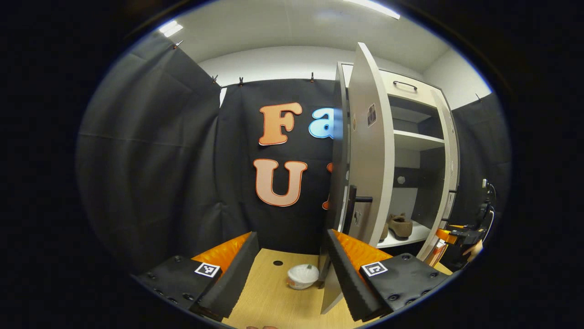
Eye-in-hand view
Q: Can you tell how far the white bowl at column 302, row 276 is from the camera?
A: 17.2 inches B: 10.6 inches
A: A: 17.2 inches
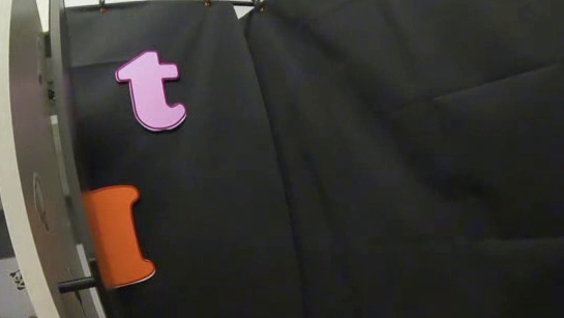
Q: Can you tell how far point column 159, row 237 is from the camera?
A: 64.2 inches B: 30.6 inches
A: B: 30.6 inches
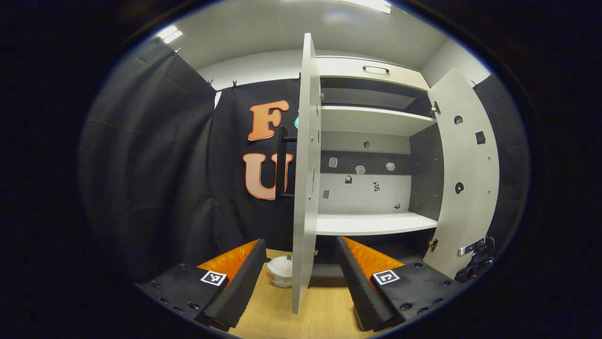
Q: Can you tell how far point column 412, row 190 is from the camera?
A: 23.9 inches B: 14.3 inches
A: A: 23.9 inches
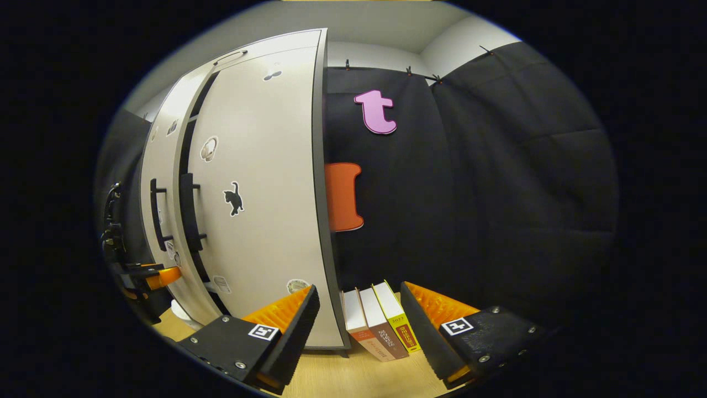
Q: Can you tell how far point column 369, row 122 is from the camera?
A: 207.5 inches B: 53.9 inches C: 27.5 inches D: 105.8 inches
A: C: 27.5 inches
